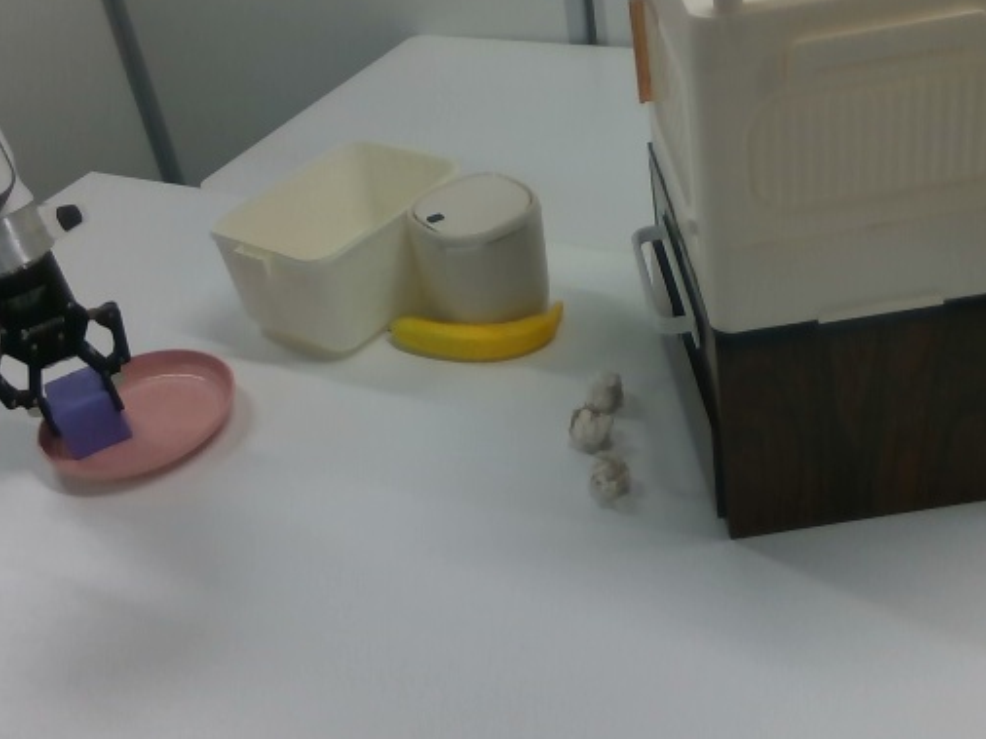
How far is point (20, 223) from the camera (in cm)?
108.6
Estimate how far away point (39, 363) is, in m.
1.142
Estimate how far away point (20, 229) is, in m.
1.086
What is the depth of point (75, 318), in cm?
115.0
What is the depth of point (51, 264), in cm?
112.5
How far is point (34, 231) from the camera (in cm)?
109.8
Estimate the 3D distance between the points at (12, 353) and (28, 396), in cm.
4.6
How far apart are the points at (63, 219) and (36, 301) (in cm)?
8.8
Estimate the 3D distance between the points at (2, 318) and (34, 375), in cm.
6.6
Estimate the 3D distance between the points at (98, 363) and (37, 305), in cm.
9.0
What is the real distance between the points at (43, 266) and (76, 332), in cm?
7.7
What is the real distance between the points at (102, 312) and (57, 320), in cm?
4.2
